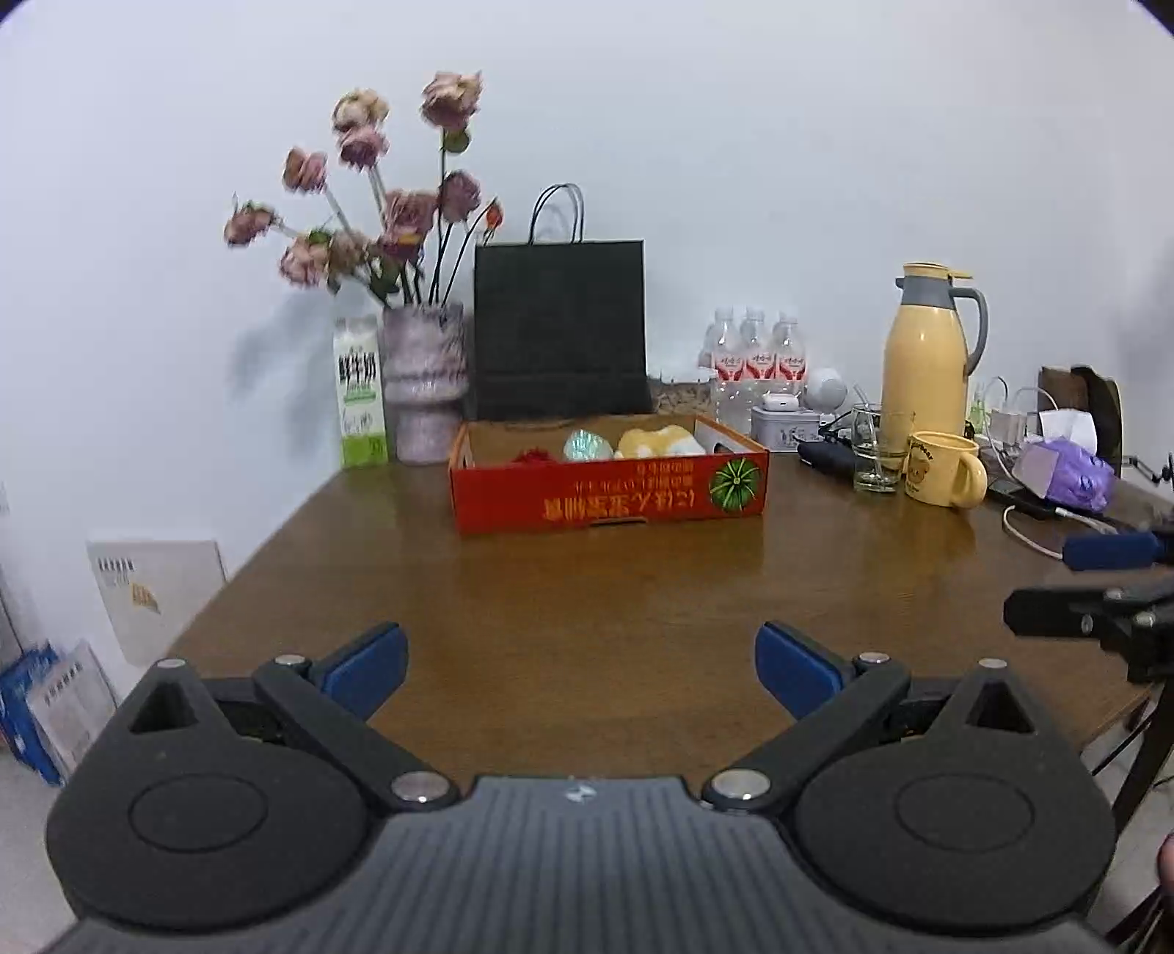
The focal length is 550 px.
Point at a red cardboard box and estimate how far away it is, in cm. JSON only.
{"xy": [495, 494], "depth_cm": 51.8}
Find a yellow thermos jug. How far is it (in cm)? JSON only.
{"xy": [927, 362], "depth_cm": 64.7}
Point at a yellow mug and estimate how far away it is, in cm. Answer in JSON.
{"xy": [943, 468], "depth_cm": 56.8}
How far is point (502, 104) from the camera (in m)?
0.747
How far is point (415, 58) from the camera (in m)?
0.700
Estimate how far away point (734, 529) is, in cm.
53.8
